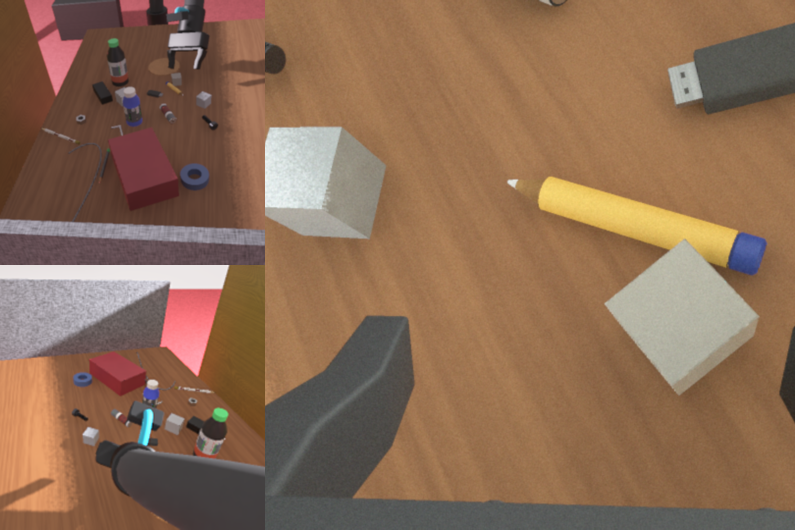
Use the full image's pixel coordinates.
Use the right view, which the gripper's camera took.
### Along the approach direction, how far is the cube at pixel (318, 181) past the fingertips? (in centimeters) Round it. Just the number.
7

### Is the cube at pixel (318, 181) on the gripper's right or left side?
left

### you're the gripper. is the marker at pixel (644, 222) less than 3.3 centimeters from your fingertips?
No.

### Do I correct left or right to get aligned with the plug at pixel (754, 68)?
right

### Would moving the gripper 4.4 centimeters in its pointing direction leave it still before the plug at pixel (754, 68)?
Yes.

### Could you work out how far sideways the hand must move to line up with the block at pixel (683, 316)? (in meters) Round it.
right: 0.02

